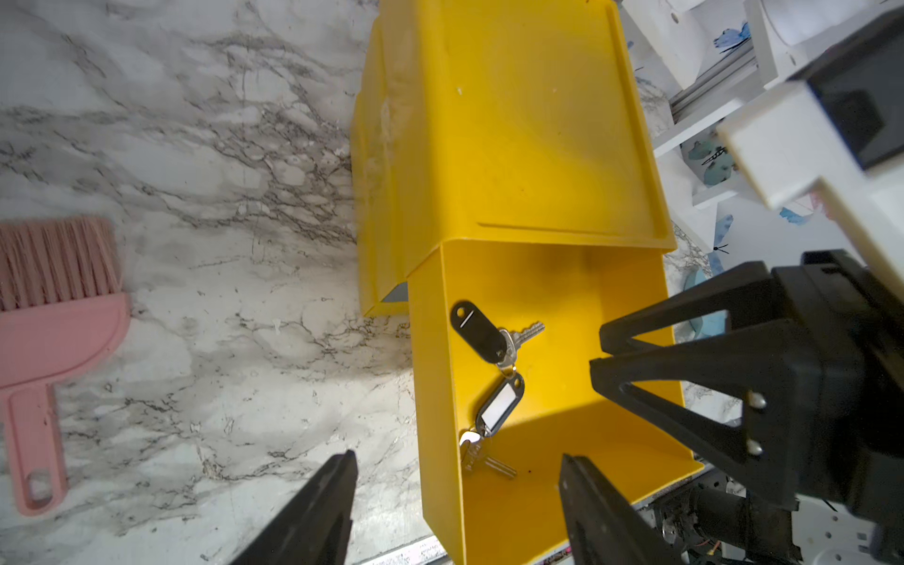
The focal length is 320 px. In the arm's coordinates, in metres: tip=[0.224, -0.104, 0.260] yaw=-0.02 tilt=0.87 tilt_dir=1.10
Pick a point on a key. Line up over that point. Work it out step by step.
Key: at (516, 338)
Where the gripper would land: (339, 413)
Error right in the image ≈ 0.094 m
Error up in the image ≈ 0.053 m
Image right, in the arm's axes = (cos(yaw), sin(yaw)) = (cos(-0.02), sin(-0.02)) = (1.000, -0.020)
Image up, in the arm's axes = (-sin(yaw), cos(yaw)) = (0.020, 1.000)
Move = error right × image right + error up × image up = 0.094 × (1.000, -0.020) + 0.053 × (0.020, 1.000) = (0.095, 0.051) m
Goal = tip + move = (0.224, -0.104) + (0.095, 0.051) = (0.319, -0.053) m
Distance to move = √(0.095² + 0.051²) = 0.108 m
Lined up before moving (within 0.02 m)? 0.108 ≥ 0.02, so no
